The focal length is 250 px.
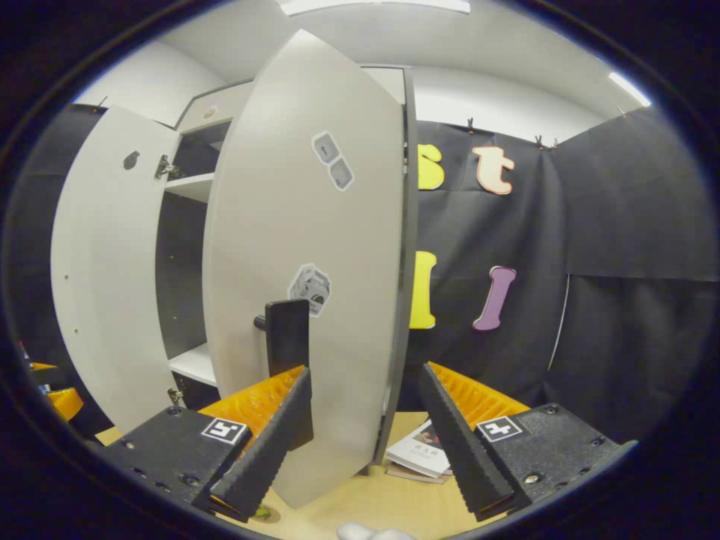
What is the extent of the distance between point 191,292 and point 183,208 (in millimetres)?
251

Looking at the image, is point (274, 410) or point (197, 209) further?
point (197, 209)

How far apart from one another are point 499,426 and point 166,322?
24.56 inches

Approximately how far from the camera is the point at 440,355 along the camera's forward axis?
2.838ft

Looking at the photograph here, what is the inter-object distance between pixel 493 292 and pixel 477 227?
0.968 ft

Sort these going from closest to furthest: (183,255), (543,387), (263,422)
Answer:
(263,422), (183,255), (543,387)

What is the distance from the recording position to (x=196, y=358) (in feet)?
1.543

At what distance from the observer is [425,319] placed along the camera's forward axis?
0.858 meters

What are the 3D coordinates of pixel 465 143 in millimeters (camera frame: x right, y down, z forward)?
(479, -656, 873)

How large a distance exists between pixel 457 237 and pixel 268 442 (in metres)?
0.915

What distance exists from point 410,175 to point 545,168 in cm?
104.3

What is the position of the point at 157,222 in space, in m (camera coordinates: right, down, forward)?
(-0.440, -0.122, 0.372)

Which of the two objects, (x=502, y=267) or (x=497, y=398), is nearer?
(x=497, y=398)

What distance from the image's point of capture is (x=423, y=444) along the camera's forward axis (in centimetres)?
45.9

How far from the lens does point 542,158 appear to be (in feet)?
2.640

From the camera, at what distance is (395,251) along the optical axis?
337 mm

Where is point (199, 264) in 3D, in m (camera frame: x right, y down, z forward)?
(-0.442, -0.020, 0.556)

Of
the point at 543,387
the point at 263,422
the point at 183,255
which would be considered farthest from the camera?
the point at 543,387

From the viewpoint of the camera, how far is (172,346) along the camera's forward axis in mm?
425

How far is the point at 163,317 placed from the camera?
15.97 inches

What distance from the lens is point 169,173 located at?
362 mm

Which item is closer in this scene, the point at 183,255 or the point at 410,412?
the point at 183,255

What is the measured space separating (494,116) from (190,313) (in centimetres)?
162.2
